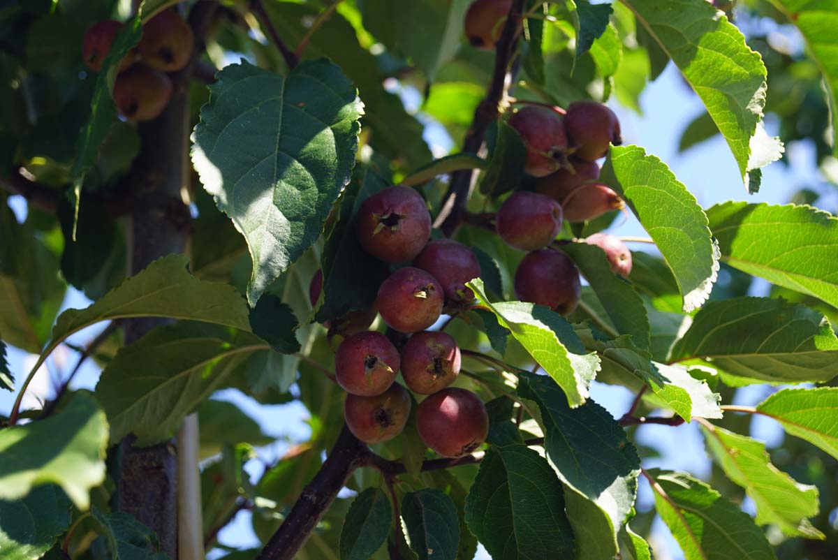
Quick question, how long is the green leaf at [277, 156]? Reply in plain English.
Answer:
Tip to tip, the green leaf at [277, 156] measures about 8.1 cm.
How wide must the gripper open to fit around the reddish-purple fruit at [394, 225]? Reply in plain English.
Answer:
The real width of the reddish-purple fruit at [394, 225] is roughly 2.7 cm.
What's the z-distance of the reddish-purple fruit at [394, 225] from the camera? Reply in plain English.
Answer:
The scene depth at the reddish-purple fruit at [394, 225] is 48.4 cm.
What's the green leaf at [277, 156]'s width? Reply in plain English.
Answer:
The physical width of the green leaf at [277, 156] comes out to 5.4 cm.
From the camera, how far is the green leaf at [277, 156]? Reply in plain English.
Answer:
The scene depth at the green leaf at [277, 156] is 45.6 cm.
